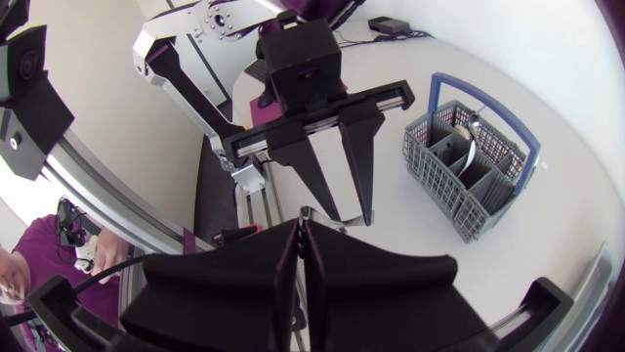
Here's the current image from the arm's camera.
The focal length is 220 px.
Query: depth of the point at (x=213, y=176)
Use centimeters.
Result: The point at (x=213, y=176) sits about 195.6 cm away.
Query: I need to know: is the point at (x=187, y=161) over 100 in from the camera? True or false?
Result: false
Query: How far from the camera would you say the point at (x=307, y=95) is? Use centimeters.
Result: Approximately 15.1 cm.
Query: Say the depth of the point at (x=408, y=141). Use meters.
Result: Roughly 0.364 m from the viewpoint.
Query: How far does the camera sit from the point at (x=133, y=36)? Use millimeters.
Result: It's roughly 1465 mm from the lens.
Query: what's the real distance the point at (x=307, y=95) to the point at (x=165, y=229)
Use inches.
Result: Close to 6.5 in.
